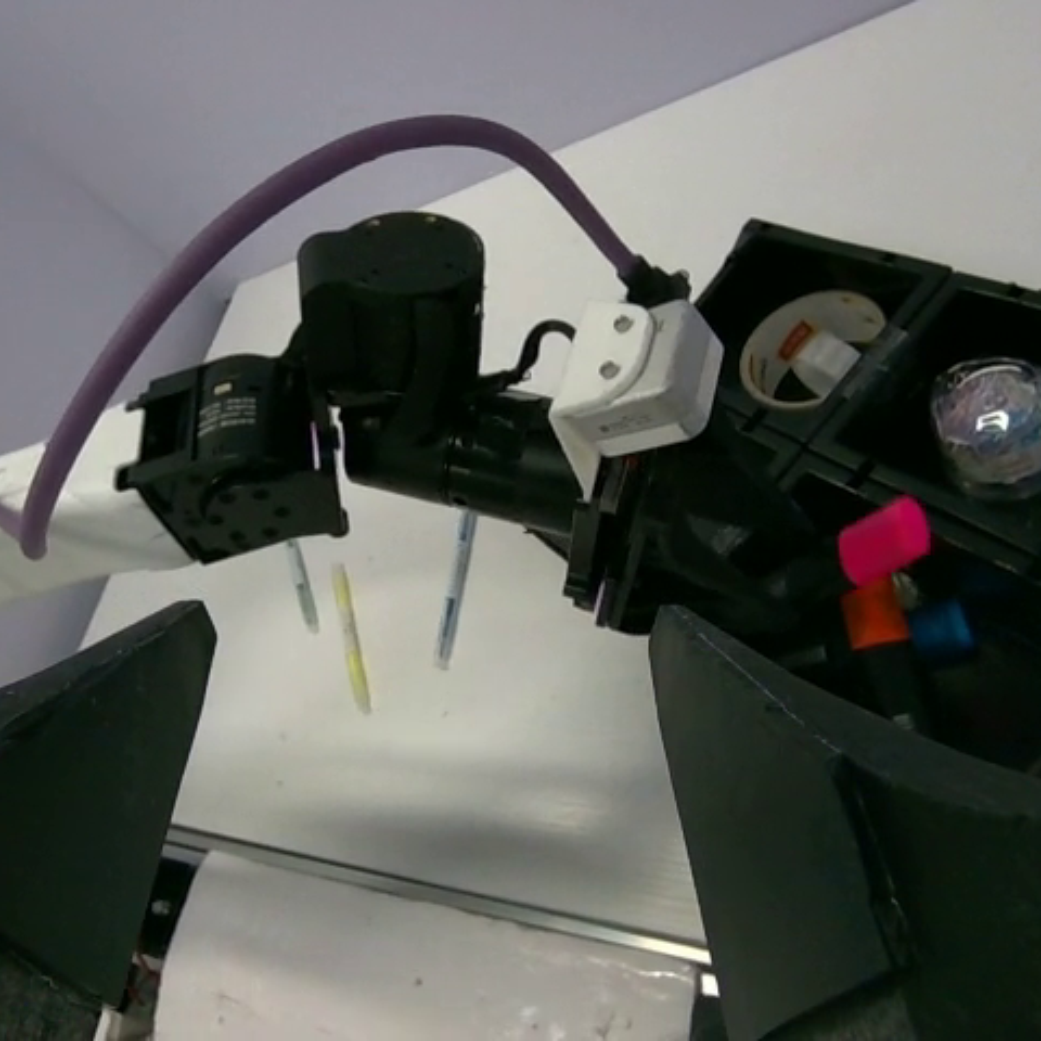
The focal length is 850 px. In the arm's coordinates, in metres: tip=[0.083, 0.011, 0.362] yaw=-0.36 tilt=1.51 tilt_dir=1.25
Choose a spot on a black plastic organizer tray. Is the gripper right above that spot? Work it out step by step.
Black plastic organizer tray: at (1039, 569)
Spot straight below the gripper: (918, 925)
Gap right in the image: about 0.098 m
Gap up in the image: about 0.112 m
Image right, in the arm's axes = (cos(yaw), sin(yaw)) = (cos(-0.36), sin(-0.36)) = (0.936, -0.352)
Image up, in the arm's axes = (-sin(yaw), cos(yaw)) = (0.352, 0.936)
Move = gap right * image right + gap up * image up = 0.098 * (0.936, -0.352) + 0.112 * (0.352, 0.936) = (0.131, 0.070) m
Goal = tip + move = (0.083, 0.011) + (0.131, 0.070) = (0.214, 0.081) m
Length of the move = sqrt(0.131^2 + 0.070^2) = 0.149 m
Lined up (within 0.02 m)? 0.149 >= 0.02, so no
